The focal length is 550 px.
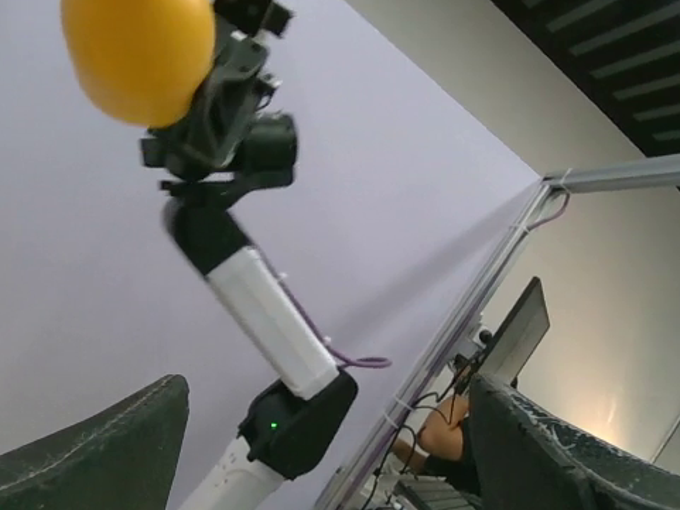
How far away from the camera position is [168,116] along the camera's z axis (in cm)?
37.9

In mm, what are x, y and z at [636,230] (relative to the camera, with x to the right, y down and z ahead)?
(1410, -114, 2563)

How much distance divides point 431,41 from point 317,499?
1936 millimetres

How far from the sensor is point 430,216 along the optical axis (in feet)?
2.998

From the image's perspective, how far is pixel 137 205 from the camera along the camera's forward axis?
0.820m

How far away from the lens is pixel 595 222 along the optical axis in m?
2.509

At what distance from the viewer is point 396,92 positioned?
88.7 cm

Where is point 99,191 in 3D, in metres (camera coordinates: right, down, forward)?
(-0.347, -0.091, 0.809)

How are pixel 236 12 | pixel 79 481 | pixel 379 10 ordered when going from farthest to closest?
1. pixel 379 10
2. pixel 236 12
3. pixel 79 481

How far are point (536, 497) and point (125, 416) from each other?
0.259ft

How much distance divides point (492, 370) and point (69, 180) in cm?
68.0

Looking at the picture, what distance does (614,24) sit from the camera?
2.100 metres

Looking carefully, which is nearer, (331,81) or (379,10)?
(331,81)

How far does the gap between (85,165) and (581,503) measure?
33.34 inches

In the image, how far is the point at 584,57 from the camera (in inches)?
92.62

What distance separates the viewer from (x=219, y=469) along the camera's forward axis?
1.916 ft

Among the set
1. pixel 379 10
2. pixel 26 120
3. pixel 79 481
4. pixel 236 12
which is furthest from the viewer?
pixel 379 10

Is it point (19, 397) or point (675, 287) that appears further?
point (675, 287)

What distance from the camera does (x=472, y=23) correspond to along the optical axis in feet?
7.641

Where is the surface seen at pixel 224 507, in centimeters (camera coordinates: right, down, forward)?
(-12.3, 26.9, 56.9)

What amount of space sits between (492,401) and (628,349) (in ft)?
9.413

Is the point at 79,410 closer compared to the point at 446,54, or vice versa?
the point at 79,410

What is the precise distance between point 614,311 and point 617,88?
101.7 cm
